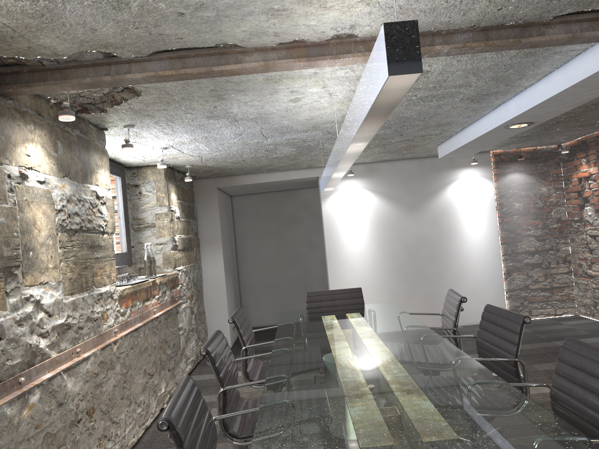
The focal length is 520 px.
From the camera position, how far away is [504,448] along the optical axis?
135 centimetres

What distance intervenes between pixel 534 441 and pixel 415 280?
5.18 metres

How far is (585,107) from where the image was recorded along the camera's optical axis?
14.1 feet

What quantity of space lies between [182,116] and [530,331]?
4.60 meters

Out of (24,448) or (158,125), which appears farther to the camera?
(158,125)

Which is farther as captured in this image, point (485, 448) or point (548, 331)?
point (548, 331)

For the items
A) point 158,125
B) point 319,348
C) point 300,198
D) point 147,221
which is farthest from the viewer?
point 300,198

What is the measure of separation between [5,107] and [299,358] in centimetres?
178

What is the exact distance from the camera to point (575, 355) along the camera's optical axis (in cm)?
186

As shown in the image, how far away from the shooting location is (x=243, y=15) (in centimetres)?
193

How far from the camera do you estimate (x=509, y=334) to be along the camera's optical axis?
2532mm

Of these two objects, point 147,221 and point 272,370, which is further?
point 147,221

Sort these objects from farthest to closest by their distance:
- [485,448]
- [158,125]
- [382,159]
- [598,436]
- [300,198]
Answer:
[300,198] → [382,159] → [158,125] → [598,436] → [485,448]

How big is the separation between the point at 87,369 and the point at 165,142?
1.92m

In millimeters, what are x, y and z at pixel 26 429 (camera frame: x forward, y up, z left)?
(2218, -877, 1169)

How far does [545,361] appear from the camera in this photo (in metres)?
4.59

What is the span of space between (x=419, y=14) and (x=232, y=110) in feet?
5.05

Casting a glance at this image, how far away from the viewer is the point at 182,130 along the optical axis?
3.73 meters

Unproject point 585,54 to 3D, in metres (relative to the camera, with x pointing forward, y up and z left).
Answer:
(2.76, 0.90, -1.52)

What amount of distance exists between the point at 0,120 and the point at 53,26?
0.62m

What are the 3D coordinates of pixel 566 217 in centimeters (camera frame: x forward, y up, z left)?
(484, 6, -249)

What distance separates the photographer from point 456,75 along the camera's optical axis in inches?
118

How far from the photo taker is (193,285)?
5856mm
